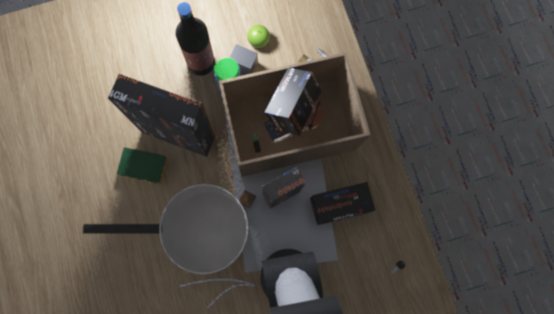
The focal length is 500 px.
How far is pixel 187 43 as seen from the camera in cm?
112.9

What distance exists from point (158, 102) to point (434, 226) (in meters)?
1.356

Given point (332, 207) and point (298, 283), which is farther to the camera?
point (332, 207)

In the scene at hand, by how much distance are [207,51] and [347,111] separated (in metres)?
0.373

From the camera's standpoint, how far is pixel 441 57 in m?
2.121

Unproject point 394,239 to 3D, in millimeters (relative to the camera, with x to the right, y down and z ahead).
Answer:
(288, 203, 1257)

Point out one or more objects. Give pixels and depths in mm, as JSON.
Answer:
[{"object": "pot", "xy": [194, 229], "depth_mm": 1240}, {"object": "sponge", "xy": [142, 165], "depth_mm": 1245}, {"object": "box", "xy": [293, 101], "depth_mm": 1099}]

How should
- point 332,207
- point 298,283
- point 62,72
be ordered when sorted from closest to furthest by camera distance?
point 298,283 → point 332,207 → point 62,72

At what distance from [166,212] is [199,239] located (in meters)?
0.130

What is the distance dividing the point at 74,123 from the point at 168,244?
0.411 meters

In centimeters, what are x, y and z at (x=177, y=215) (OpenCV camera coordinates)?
(-24.7, 14.4, 124.6)

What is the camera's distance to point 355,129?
48.45 inches

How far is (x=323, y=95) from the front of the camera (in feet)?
4.318

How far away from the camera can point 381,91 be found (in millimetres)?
2085

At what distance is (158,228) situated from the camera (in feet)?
3.703

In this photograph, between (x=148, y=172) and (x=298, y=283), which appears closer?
(x=298, y=283)

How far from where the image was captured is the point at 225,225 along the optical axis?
4.083 feet

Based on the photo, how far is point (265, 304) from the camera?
3.997 feet
